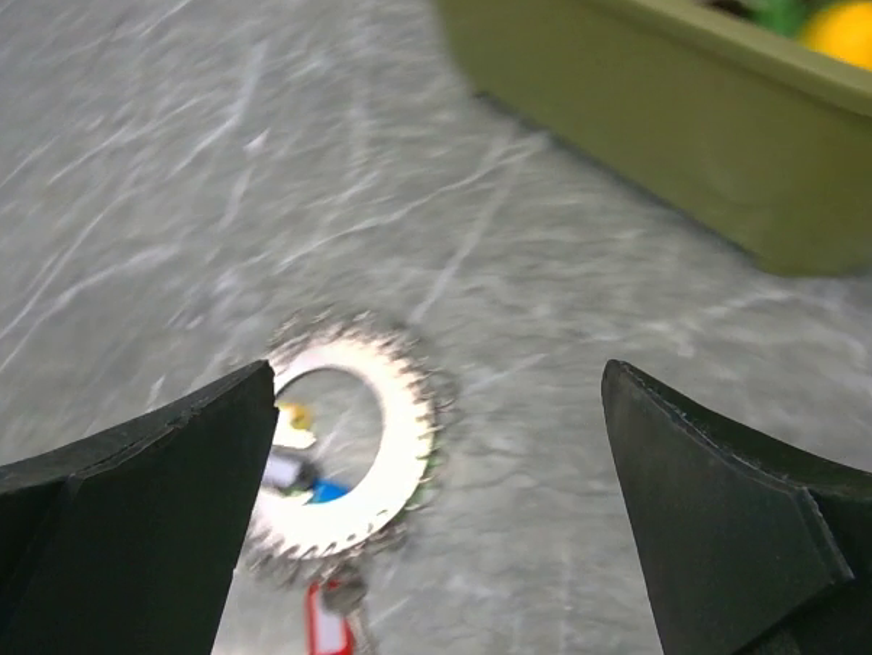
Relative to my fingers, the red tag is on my left.
